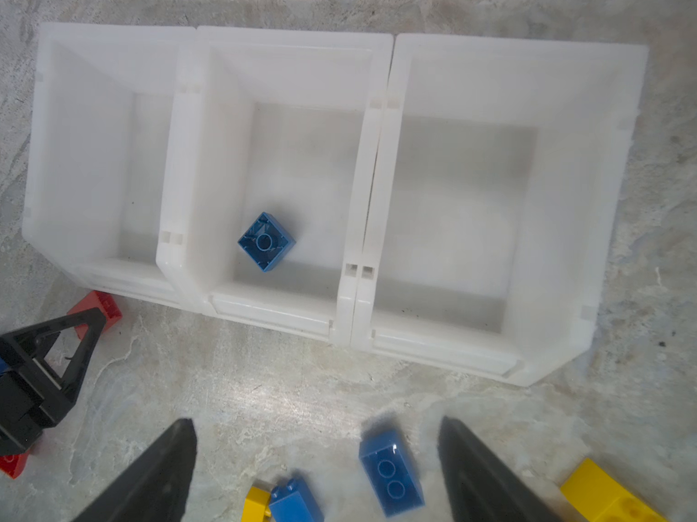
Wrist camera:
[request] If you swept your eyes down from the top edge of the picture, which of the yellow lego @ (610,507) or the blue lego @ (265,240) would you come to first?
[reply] the blue lego
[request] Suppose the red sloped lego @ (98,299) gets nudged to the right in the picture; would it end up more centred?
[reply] yes
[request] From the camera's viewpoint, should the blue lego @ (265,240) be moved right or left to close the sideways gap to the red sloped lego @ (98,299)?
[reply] left
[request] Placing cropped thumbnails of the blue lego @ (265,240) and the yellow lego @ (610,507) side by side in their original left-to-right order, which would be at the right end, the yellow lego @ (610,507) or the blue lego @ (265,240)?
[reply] the yellow lego
